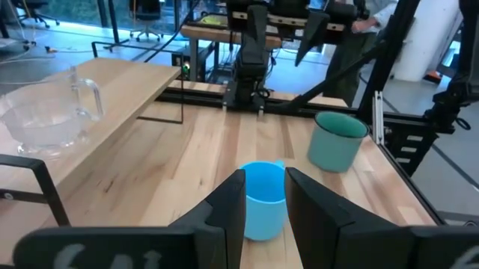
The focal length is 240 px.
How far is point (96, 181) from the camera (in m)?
0.42
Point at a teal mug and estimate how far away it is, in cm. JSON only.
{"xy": [333, 142], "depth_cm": 47.7}
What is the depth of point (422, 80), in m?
3.96
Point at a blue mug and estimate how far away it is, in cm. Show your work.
Location: (266, 211)
Endpoints: (262, 161), (267, 239)
Size in the image = √((267 - 262)² + (239 - 161)²) = 78 px
True size ≈ 11.1 cm
Distance = focal length × true size / size in the image = 240 × 11.1 / 78 = 34.2 cm
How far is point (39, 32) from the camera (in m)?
4.12
